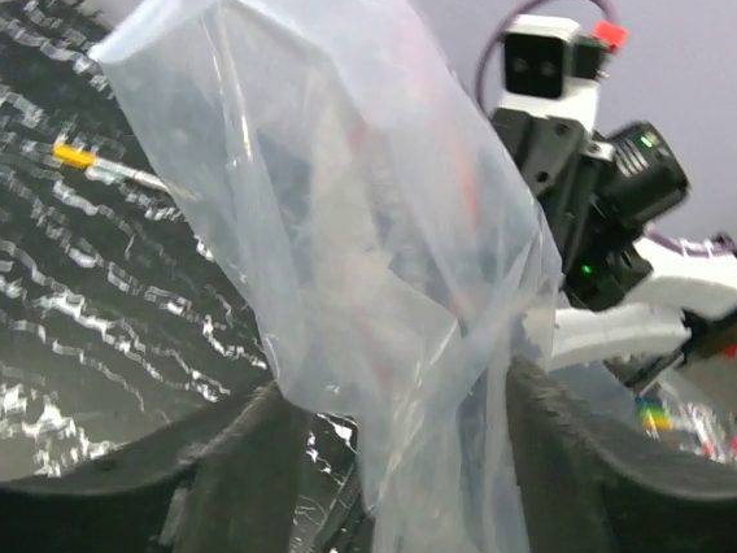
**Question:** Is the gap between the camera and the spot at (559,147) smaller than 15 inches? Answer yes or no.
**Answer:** yes

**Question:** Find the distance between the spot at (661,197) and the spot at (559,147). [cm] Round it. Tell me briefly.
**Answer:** The distance from the spot at (661,197) to the spot at (559,147) is 11 centimeters.

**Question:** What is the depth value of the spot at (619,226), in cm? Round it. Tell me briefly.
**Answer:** The range from the camera to the spot at (619,226) is 38 centimeters.

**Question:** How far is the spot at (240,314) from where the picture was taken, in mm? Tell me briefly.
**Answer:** Measured from the camera, the spot at (240,314) is 611 millimeters away.

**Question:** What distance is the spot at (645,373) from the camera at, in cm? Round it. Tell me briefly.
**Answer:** Along the camera's viewing axis, the spot at (645,373) is 80 centimeters out.

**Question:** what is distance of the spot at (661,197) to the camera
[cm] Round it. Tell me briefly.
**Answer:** Relative to the camera, the spot at (661,197) sits at a depth of 36 centimeters.

